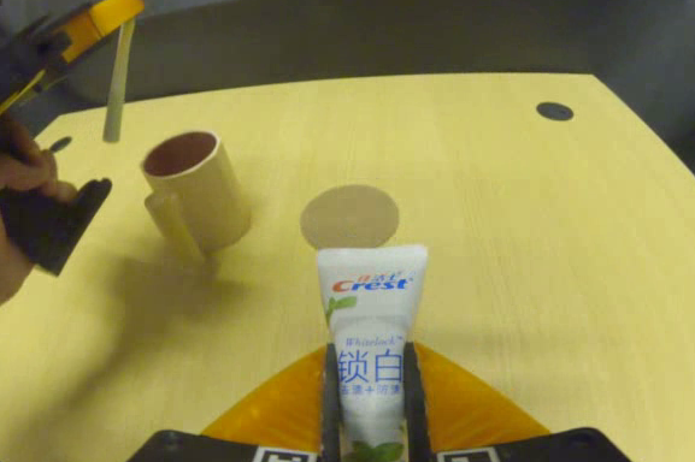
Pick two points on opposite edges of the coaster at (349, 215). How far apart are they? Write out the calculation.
Real span ≈ 9.5 cm
Edge pixels: (300, 218), (398, 214)
Apparent span = √((398 - 300)² + (218 - 214)²) = 98 px
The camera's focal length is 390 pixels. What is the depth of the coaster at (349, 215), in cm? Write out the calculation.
Depth = focal length · real span / apparent span = 390 · 9.5 / 98 = 37.8 cm
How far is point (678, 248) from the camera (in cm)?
29.0
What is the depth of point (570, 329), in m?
0.249
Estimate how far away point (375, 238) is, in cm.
34.2
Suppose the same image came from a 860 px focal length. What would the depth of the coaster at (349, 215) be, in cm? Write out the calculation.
Depth = focal length · real span / apparent span = 860 · 9.5 / 98 = 83.4 cm
